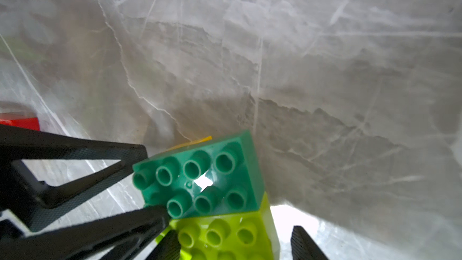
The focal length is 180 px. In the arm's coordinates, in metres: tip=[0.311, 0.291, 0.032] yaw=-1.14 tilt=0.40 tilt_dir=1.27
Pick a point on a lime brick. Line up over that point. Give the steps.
Lime brick: pixel (225, 246)
Going straight down, the gripper lands at: (231, 238)
Error right in the picture: about -0.001 m
Error up in the picture: about 0.004 m
Picture right, in the arm's axes = (cos(yaw), sin(yaw)) = (cos(-1.14), sin(-1.14)) = (0.418, -0.909)
Picture up, in the arm's axes = (-sin(yaw), cos(yaw)) = (0.909, 0.418)
Move = error right * picture right + error up * picture up = -0.001 * (0.418, -0.909) + 0.004 * (0.909, 0.418) = (0.003, 0.003) m
Goal = tip + move = (0.311, 0.291) + (0.003, 0.003) = (0.314, 0.294) m
Length of the move = sqrt(0.003^2 + 0.003^2) = 0.004 m
Already lined up (within 0.02 m)? 0.004 < 0.02, so yes
